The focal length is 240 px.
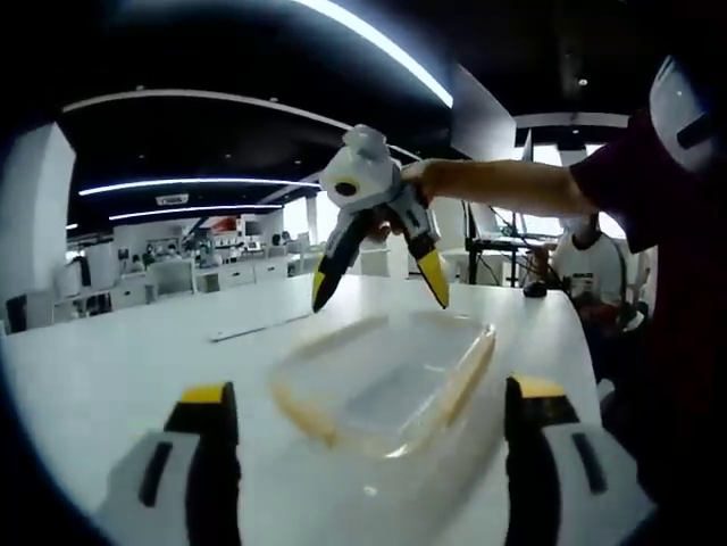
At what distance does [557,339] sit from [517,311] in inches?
6.72

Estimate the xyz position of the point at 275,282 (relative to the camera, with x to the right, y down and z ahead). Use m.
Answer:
(-0.420, 0.040, 1.033)

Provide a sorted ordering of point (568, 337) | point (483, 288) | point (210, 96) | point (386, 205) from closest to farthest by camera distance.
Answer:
point (386, 205) → point (568, 337) → point (483, 288) → point (210, 96)

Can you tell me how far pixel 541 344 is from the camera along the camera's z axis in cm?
30.5

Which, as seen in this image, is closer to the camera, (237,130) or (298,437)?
(298,437)

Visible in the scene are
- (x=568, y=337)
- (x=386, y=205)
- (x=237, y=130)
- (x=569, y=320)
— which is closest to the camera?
(x=386, y=205)

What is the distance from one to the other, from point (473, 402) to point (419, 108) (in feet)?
12.831

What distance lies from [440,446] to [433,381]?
0.108 meters

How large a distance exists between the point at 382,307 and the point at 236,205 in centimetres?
678.4

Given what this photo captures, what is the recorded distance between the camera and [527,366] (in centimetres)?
25.5

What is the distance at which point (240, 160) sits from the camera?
3.882m

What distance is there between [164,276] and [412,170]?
2266mm

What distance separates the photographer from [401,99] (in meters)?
2.758

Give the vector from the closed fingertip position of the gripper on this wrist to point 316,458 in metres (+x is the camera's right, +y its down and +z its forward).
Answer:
(-0.041, 0.106, 0.030)

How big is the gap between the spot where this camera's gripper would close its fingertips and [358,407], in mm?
138

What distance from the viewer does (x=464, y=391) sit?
0.128 m

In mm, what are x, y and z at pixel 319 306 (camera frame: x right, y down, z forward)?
(-60, 41, 293)

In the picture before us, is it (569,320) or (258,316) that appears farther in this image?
(258,316)

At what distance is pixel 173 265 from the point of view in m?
1.608

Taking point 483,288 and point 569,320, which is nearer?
point 569,320

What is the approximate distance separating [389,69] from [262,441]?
10.624 ft

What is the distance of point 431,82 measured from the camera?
1994 mm

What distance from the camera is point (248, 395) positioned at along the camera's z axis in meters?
0.241

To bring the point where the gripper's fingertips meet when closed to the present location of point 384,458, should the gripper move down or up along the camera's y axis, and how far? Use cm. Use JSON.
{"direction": "down", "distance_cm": 10.2}

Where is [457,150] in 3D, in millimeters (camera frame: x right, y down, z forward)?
(315, -434, 726)

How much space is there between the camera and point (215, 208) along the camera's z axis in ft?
18.410

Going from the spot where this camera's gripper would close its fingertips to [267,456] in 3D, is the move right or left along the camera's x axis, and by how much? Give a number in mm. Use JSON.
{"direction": "left", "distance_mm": 85}
